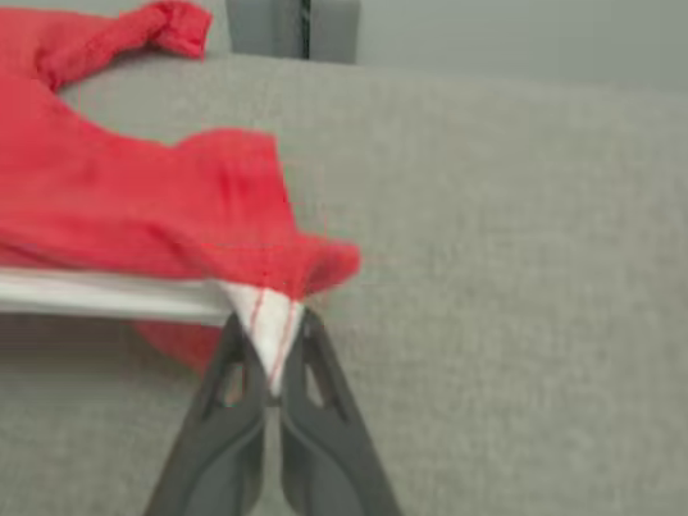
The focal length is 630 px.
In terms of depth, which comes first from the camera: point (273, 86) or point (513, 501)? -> Point (513, 501)
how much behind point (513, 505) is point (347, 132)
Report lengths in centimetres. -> 8.4cm
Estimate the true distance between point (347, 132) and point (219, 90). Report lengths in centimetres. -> 5.6cm
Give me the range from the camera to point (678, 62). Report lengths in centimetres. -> 51.2cm
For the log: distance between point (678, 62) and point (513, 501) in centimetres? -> 47.7cm
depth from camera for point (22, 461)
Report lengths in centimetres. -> 13.6cm
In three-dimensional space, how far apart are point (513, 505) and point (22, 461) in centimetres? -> 11.1cm
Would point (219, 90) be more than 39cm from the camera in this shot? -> No
